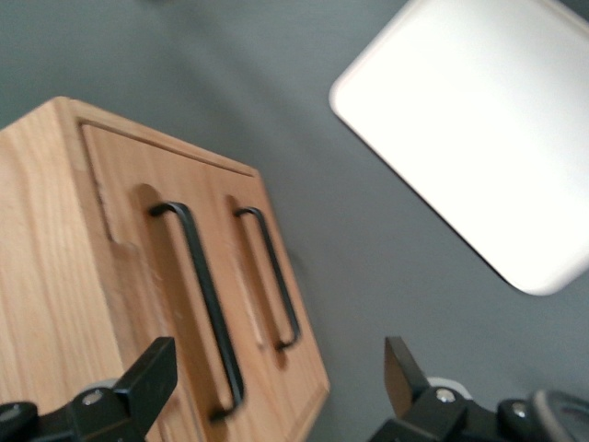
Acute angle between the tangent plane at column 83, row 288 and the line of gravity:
88 degrees
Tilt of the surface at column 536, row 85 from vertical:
90 degrees
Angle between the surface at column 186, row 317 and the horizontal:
89 degrees
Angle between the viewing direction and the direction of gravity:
19 degrees
